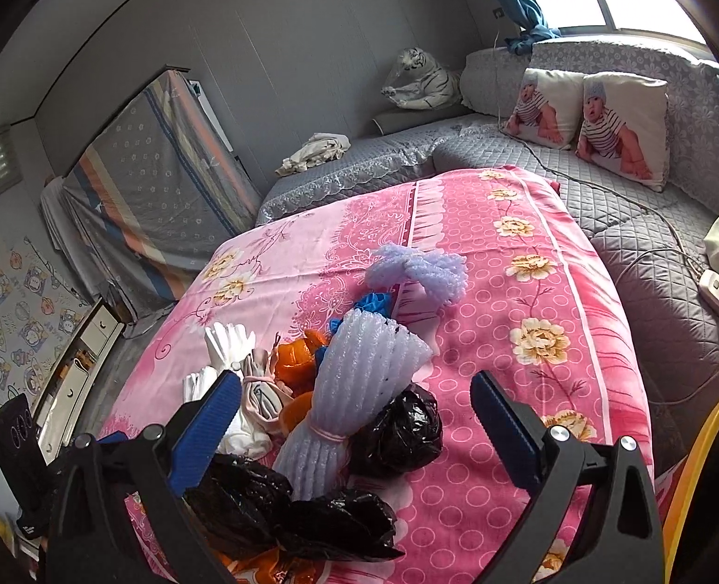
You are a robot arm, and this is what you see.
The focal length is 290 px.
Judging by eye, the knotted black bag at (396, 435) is 14.2 cm from the camera.
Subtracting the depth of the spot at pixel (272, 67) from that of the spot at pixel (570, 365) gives -146.2 cm.
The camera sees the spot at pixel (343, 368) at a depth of 15.2 cm.
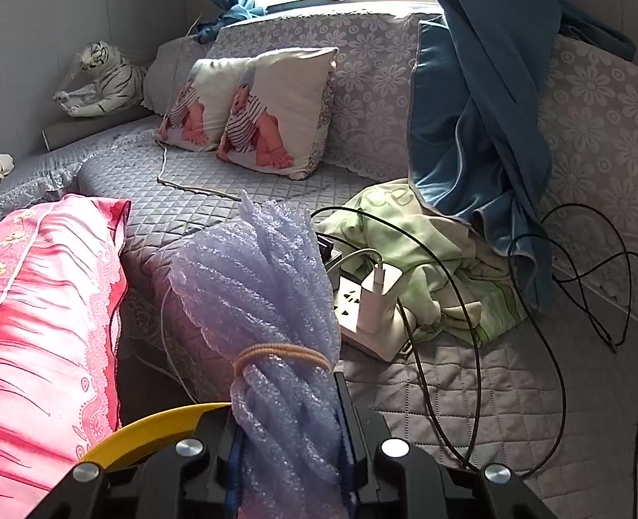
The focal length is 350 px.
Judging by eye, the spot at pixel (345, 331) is 39.0 cm from the camera.
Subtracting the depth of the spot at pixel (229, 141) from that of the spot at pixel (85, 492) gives -91.5 cm.
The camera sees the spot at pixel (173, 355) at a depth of 52.3 cm.
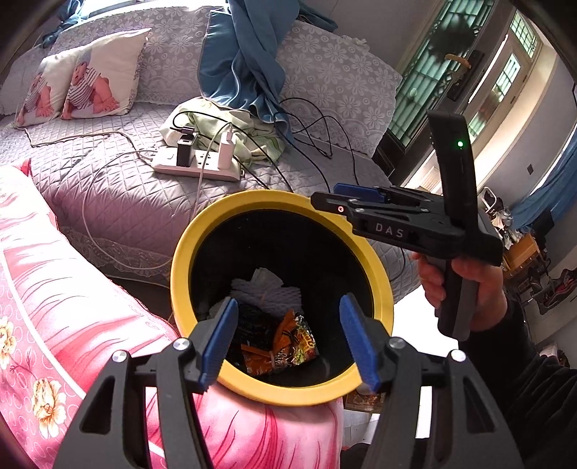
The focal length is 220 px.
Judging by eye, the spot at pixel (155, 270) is 44.9 cm from the camera.
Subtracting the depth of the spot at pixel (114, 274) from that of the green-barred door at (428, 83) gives 27.9 cm.
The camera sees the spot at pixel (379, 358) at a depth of 7.2 cm.
